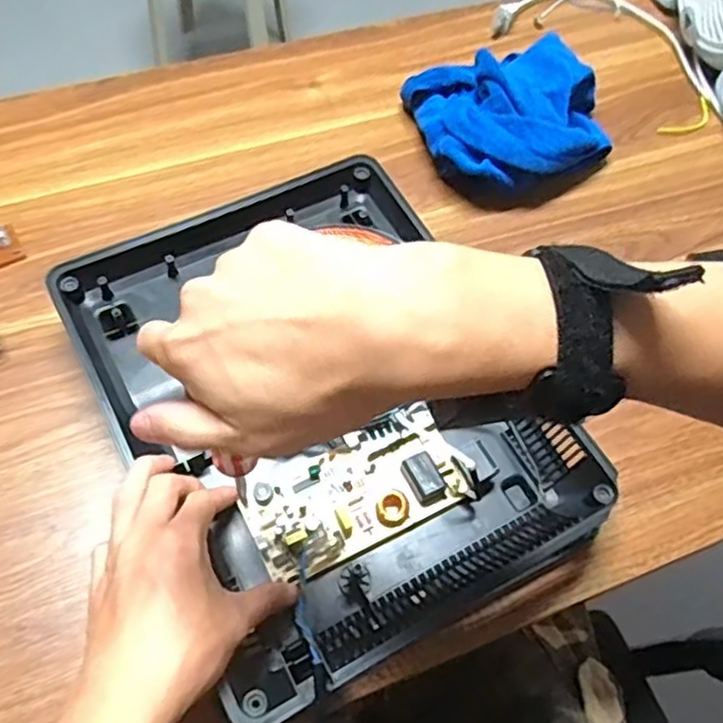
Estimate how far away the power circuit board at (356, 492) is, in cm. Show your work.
Edge pixels: (260, 555), (471, 459)
Actual size ≈ 15.4 cm
Apparent size = √((471 − 260)² + (555 − 459)²) = 232 px
Focal length ≈ 700 px
Depth = focal length × actual size / apparent size = 700 × 15.4 / 232 = 46.5 cm
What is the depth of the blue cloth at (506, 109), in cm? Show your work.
Edge pixels: (422, 139), (595, 76)
Actual size ≈ 16.7 cm
Apparent size = √((595 − 422)² + (139 − 76)²) = 184 px
Depth = focal length × actual size / apparent size = 700 × 16.7 / 184 = 63.5 cm
